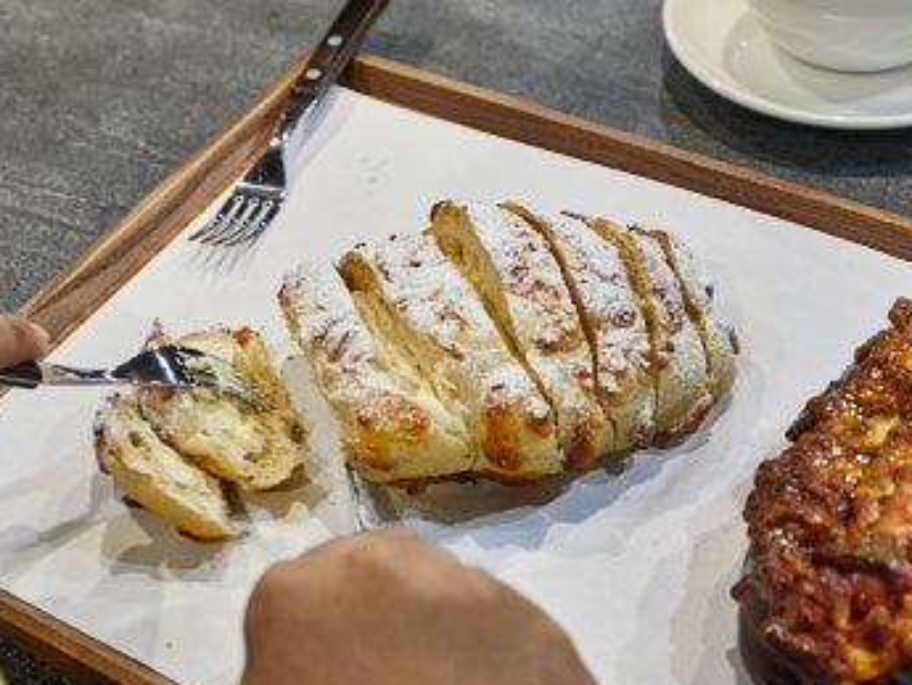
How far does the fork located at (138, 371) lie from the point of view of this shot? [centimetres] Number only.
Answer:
83
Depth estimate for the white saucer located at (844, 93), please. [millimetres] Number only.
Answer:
963
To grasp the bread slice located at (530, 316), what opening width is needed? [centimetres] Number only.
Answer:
3
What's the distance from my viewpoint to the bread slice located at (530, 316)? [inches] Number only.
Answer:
32
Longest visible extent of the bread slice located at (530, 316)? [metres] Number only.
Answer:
0.10
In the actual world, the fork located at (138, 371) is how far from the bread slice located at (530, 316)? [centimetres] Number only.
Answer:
14
